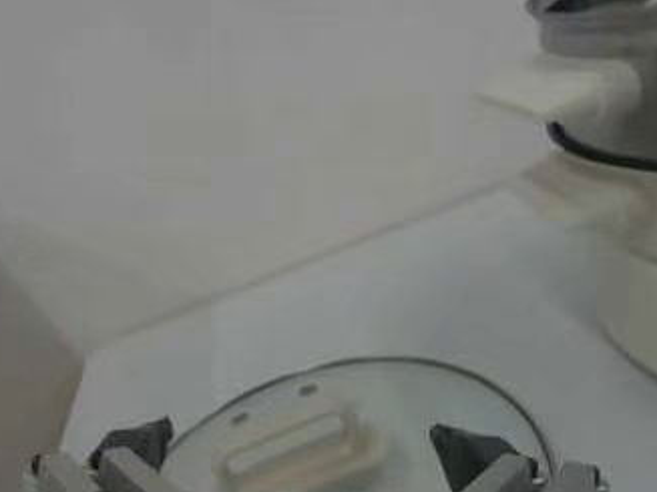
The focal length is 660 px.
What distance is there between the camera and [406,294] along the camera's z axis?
1.905 feet

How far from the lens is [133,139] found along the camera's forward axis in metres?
0.637

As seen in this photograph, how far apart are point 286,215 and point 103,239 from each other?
7.49 inches

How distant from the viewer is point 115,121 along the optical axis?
628mm

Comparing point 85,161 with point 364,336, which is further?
point 85,161

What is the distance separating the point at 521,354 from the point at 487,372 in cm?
2.7

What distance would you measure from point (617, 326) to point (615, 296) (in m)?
0.022

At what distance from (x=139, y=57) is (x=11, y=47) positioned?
11.7 centimetres

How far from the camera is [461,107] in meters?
0.676

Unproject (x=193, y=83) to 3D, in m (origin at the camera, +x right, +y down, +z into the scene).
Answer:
(-0.129, -0.155, 0.628)

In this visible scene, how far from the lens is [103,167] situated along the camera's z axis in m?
0.641

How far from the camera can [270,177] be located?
67.1cm

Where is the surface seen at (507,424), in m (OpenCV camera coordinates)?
(0.106, 0.107, 0.401)

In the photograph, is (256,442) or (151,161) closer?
(256,442)

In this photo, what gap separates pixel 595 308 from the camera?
18.71 inches

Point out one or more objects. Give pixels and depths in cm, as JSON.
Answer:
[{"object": "cover", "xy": [436, 392], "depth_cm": 44.4}]

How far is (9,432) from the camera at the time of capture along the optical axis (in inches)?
28.43

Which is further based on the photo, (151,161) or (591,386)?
(151,161)
